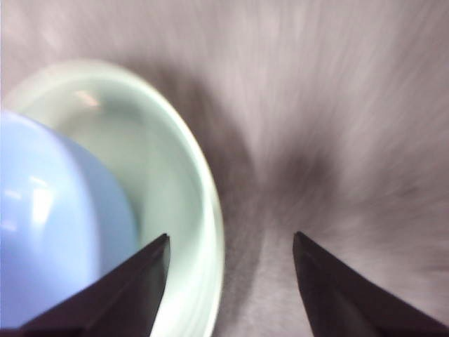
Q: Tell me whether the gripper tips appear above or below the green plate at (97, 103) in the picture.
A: below
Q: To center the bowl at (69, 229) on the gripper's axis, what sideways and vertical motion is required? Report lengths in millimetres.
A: left: 87mm, down: 20mm
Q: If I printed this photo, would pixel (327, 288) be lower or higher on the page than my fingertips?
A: lower
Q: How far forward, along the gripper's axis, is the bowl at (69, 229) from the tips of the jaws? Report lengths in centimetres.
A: around 4.2cm
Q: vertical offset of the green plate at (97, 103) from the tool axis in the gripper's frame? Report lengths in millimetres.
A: up: 36mm
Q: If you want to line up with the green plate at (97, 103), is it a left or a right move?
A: left
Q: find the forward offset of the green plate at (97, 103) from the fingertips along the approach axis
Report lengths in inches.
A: around 4.1in
